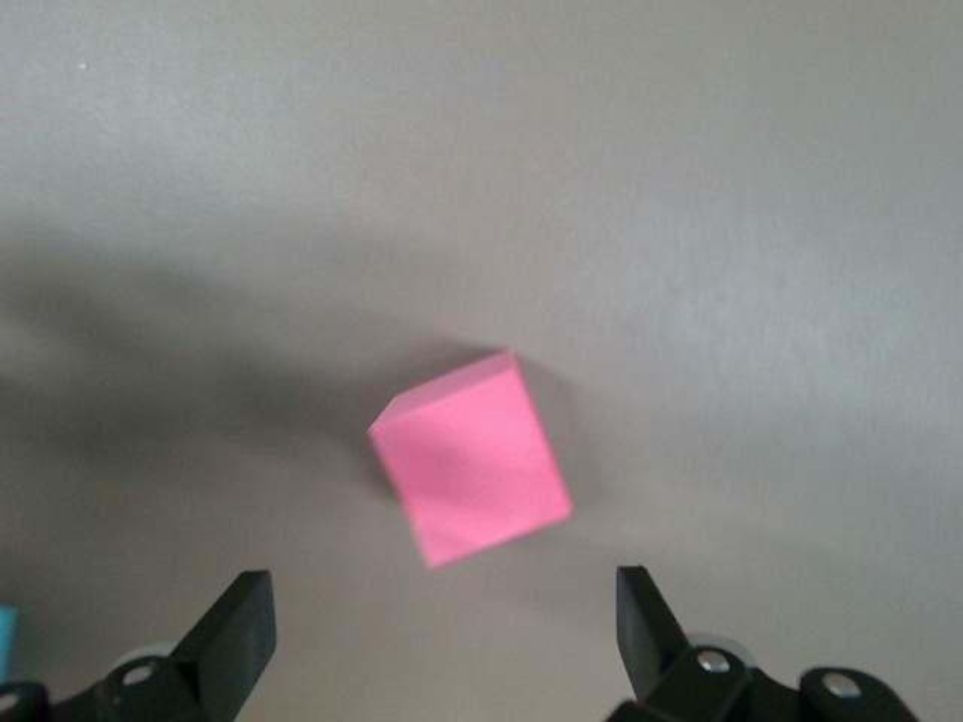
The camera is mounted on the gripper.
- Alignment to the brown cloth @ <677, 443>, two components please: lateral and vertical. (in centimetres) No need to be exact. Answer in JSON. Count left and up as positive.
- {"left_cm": null, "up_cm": null}
